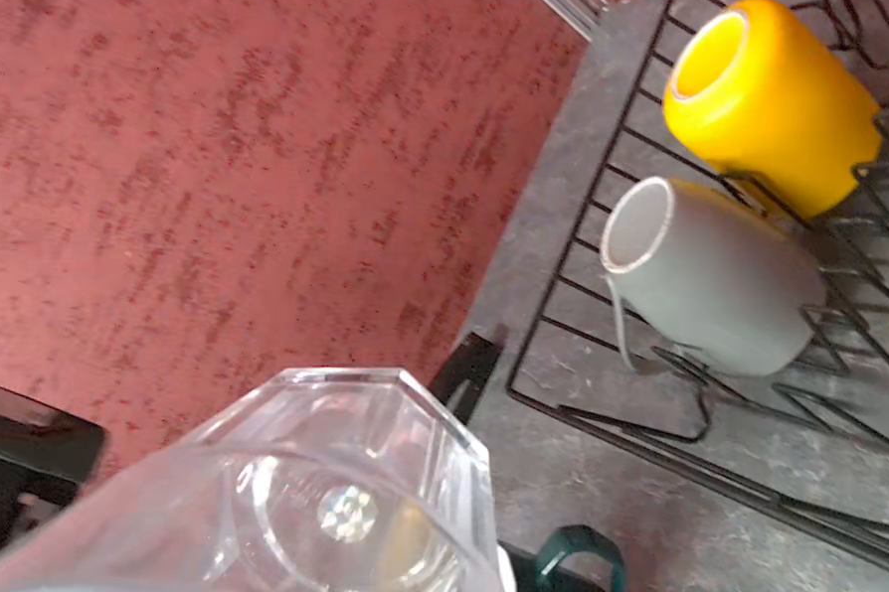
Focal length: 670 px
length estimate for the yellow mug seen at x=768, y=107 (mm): 118
